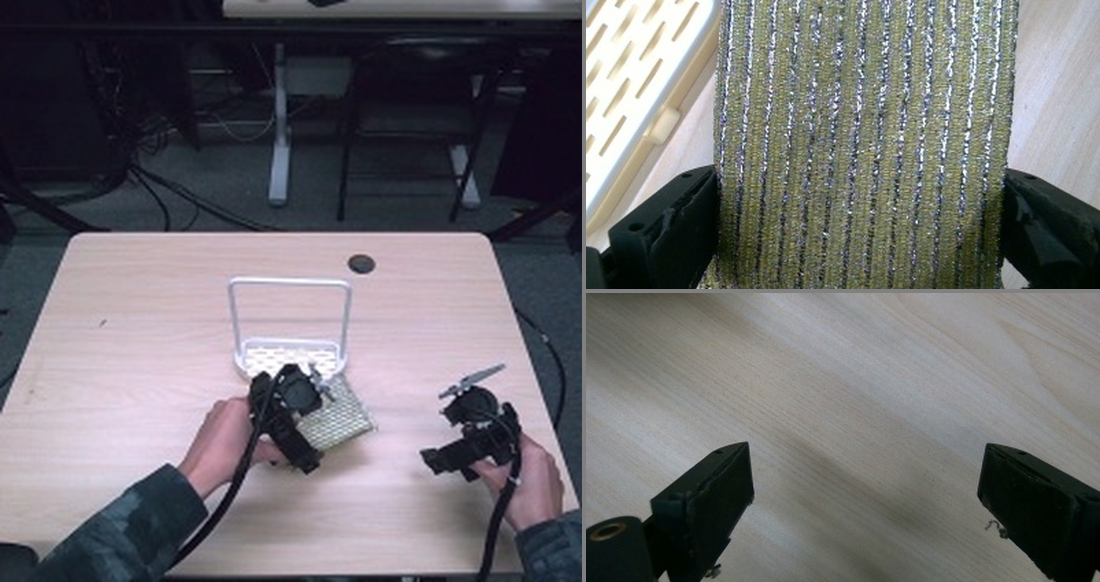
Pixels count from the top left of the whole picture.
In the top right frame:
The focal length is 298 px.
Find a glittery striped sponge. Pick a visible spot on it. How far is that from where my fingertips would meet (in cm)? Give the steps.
Where the fingertips would meet: pixel (853, 181), depth ≈ 11.2 cm
Glittery striped sponge: pixel (859, 158), depth ≈ 7.8 cm
Forward = object depth - fingertip depth = 7.8 - 11.2 = -3.4 cm
Right of the fingertips ≈ -0.2 cm
Down from the fingertips ≈ -0.8 cm
Distance = √(forward² + right² + down²) = √((-3.4)² + (-0.2)² + (-0.8)²) = 3.5 cm
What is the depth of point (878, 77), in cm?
7.7
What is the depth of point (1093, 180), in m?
0.133
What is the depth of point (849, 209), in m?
0.079
